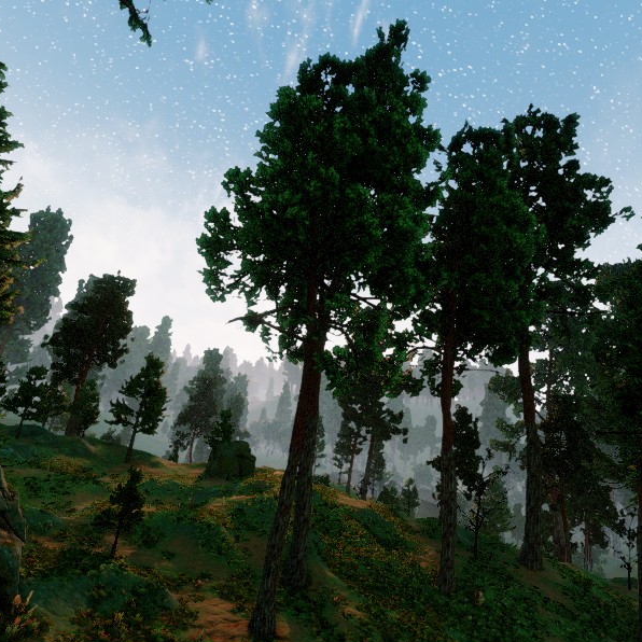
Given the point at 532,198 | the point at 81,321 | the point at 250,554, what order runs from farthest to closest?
the point at 81,321 > the point at 532,198 > the point at 250,554

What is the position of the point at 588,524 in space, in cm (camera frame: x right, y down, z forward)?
(5238, 3981, 6743)

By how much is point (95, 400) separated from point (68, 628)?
3548cm

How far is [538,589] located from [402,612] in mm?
13041

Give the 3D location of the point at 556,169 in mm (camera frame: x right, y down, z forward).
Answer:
(21890, -14065, 32663)

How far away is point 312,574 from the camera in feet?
53.5

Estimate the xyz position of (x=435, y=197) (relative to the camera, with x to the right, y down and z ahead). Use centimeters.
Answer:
(594, -639, 1810)

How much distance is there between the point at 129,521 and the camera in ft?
49.2

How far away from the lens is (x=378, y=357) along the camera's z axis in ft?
36.7

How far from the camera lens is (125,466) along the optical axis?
34369 millimetres

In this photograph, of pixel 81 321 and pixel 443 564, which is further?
pixel 81 321

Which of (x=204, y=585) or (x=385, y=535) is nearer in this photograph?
(x=204, y=585)

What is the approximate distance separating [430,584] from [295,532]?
368 inches

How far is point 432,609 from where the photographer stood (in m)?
17.1

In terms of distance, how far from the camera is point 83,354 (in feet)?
157

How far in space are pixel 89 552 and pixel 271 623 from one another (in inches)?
340

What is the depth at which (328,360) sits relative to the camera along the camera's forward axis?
35.6ft

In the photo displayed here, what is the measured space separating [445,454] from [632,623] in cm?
1596

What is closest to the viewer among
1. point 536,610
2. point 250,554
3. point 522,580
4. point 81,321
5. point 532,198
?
point 250,554

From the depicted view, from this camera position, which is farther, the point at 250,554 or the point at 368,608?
the point at 250,554

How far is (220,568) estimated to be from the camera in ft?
51.7

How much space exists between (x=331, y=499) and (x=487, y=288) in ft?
61.0

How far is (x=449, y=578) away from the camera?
742 inches
